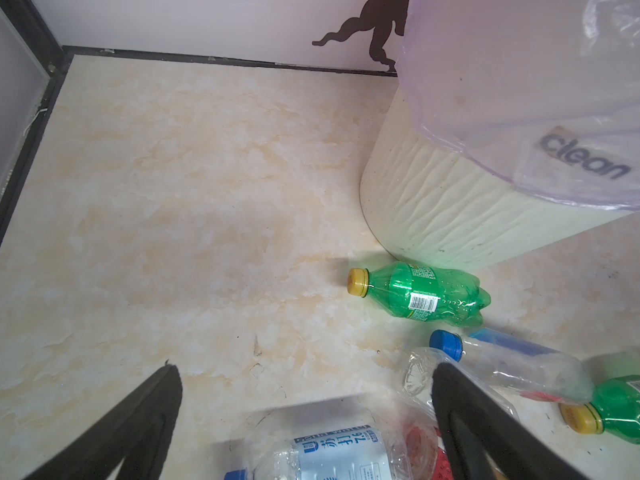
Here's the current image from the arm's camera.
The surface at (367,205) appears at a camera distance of 382 mm.
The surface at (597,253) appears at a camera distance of 463 mm.
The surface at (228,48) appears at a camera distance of 483 mm.
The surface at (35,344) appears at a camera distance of 261 mm.
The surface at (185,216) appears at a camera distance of 344 mm.
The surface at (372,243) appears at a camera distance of 386 mm.
